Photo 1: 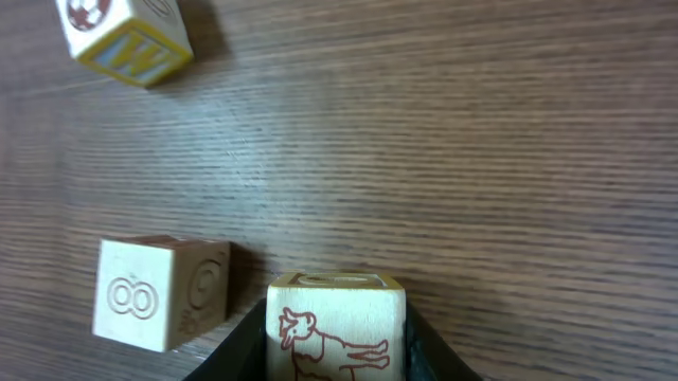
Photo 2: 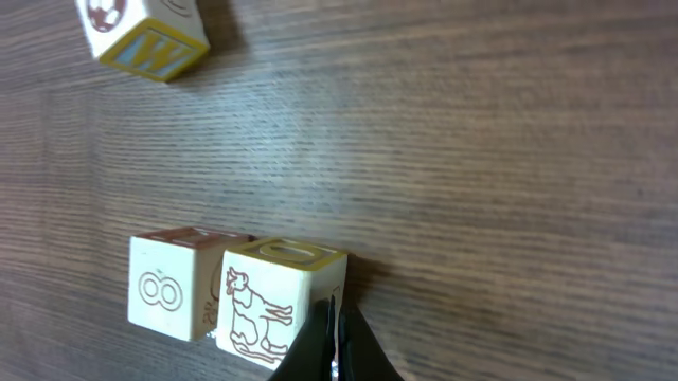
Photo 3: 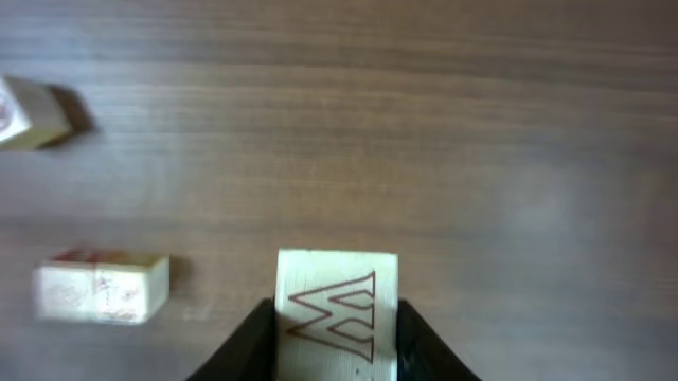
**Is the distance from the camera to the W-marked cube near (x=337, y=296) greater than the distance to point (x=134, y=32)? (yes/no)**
No.

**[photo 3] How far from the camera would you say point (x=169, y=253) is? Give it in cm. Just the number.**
21.7

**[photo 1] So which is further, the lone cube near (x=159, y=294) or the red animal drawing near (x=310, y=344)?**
lone cube

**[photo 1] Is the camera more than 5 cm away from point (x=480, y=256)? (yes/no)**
Yes.

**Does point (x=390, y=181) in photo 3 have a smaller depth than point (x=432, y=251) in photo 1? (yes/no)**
No.

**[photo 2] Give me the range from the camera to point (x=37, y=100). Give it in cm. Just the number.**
18.3

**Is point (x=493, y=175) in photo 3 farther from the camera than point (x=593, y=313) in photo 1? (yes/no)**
Yes.

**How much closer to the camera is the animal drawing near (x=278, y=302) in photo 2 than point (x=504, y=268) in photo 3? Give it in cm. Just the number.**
13.6

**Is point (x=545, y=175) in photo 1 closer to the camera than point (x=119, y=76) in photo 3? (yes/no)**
Yes.

